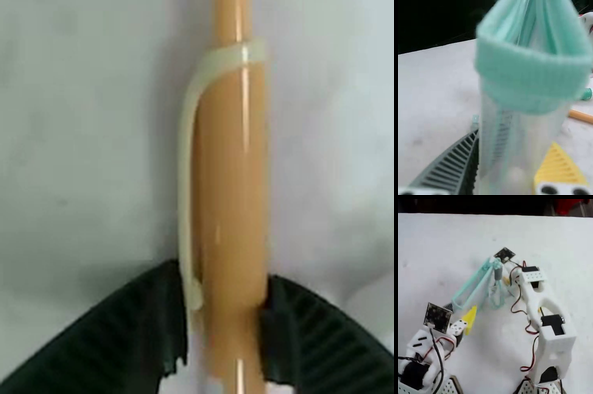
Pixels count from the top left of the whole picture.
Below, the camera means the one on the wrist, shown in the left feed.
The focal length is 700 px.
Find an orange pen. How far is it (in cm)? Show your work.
Location: (237, 168)
Endpoints: (181, 264), (268, 264)
Span in pixels = 268 - 181 = 87 px
Real span ≈ 1.5 cm
Distance = focal length * real span / span in pixels = 700 * 1.5 / 87 = 12.1 cm
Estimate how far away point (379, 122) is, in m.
0.125
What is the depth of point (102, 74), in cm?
11.8
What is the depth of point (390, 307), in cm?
12.5
